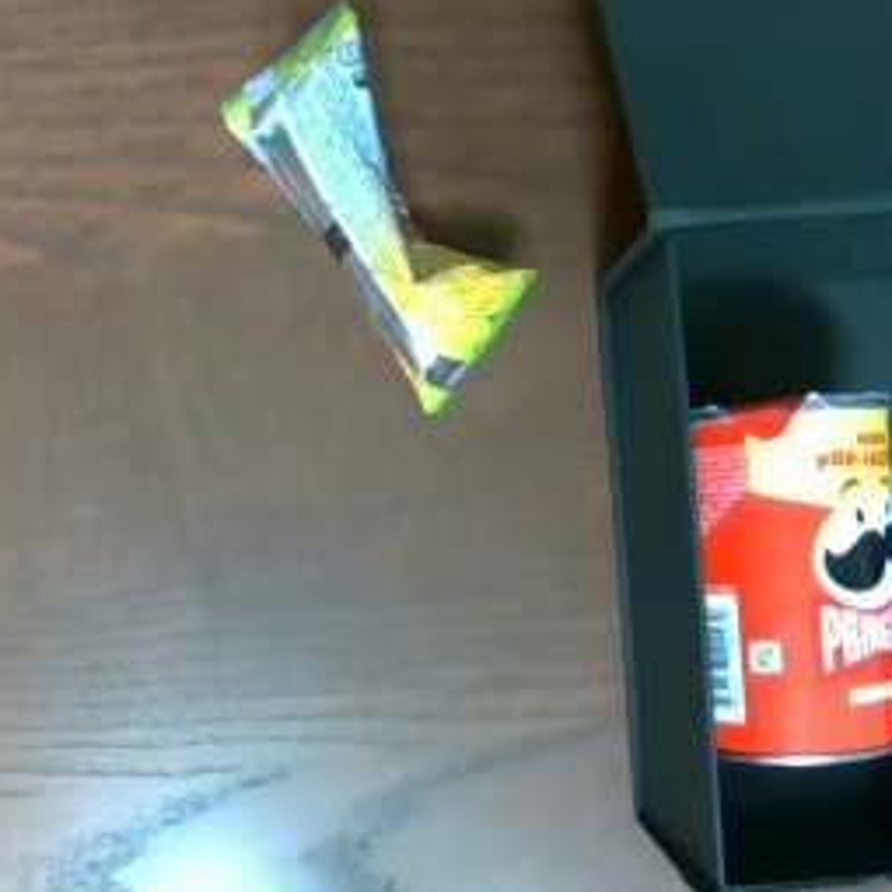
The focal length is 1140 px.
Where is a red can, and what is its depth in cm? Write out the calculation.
Location: (792, 456)
Opposite edges: (788, 401), (814, 764)
Apparent size = sqrt((814 - 788)^2 + (764 - 401)^2) = 364 px
Real size: about 10.1 cm
Depth = focal length * real size / apparent size = 1140 * 10.1 / 364 = 31.6 cm
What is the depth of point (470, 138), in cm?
38.4
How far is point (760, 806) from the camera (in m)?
0.363
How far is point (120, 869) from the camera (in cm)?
38.5
